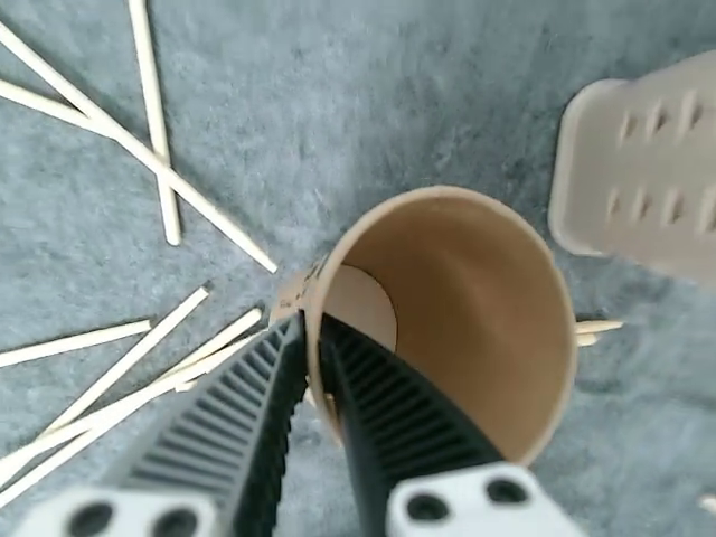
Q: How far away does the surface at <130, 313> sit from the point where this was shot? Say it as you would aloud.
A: twenty-three centimetres
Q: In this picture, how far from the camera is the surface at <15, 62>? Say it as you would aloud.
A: twenty-one centimetres
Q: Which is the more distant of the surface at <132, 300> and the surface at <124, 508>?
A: the surface at <132, 300>
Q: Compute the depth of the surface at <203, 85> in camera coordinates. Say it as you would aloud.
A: twenty-one centimetres
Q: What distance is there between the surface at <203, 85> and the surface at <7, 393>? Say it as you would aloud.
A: seventeen centimetres
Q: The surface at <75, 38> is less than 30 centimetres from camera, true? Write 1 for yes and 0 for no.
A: 1
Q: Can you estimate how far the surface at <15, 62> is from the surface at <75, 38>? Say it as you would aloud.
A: three centimetres
